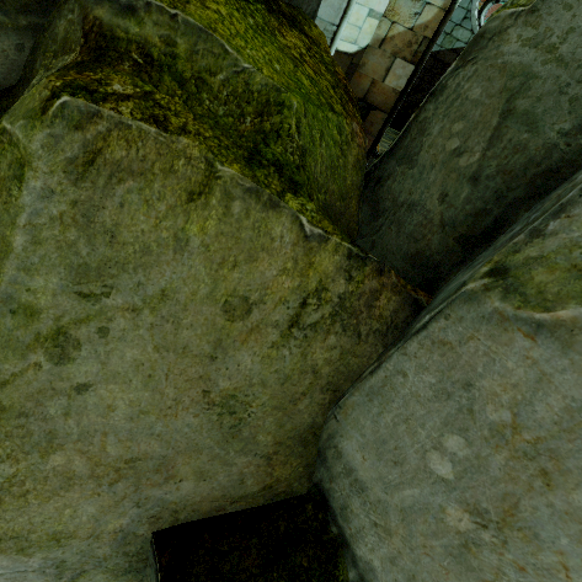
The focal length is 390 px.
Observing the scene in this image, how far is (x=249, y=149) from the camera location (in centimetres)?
153

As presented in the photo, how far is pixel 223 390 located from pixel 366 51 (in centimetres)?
631

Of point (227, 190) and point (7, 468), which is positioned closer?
point (227, 190)

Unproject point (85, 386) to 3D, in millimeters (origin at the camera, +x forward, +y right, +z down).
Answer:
(1472, -763, 346)

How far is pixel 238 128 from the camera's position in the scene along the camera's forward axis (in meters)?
1.59

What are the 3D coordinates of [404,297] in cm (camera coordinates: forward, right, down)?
(170, 48, 2)

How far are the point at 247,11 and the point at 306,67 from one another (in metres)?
0.41

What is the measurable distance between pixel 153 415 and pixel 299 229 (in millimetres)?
919

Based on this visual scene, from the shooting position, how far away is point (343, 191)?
2.21 meters

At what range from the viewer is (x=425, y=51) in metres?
5.87

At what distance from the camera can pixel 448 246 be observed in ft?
6.91

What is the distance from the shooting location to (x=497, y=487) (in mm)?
1203

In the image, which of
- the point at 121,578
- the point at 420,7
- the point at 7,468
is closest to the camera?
the point at 7,468

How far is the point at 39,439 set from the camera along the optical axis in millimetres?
1499

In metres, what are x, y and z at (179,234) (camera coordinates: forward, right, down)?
(1.38, -0.40, -0.21)

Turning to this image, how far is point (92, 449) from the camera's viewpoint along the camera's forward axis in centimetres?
157

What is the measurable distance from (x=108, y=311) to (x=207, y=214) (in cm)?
50

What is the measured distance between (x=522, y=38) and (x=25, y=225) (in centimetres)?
230

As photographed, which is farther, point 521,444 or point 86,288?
point 86,288

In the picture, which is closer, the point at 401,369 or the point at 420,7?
the point at 401,369

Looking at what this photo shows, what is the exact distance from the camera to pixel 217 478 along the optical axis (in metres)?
1.77

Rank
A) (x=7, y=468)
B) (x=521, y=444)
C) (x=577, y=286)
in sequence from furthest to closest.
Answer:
(x=7, y=468), (x=521, y=444), (x=577, y=286)

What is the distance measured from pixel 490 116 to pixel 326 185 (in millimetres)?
873
